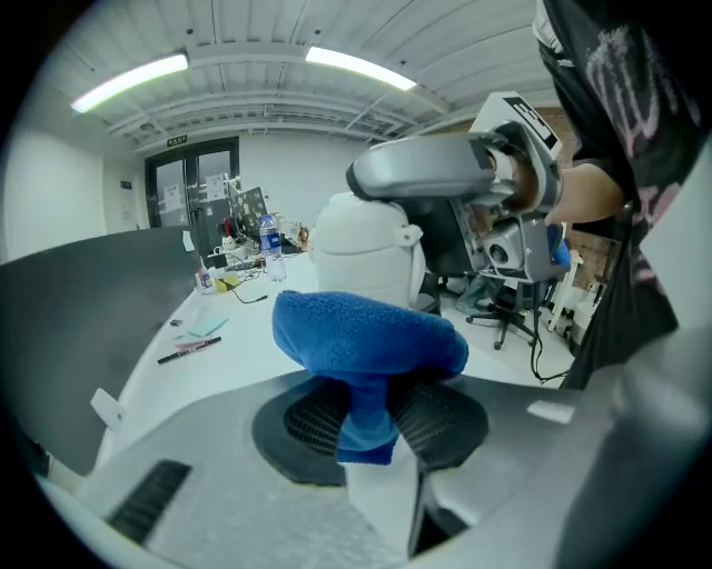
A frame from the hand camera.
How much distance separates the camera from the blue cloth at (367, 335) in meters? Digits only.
0.07
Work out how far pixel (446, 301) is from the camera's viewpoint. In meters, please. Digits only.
1.97
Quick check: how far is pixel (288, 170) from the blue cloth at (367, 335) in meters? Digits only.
3.68
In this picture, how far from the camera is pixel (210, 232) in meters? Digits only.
2.43
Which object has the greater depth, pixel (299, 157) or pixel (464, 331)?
pixel (299, 157)
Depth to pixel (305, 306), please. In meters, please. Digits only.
0.07
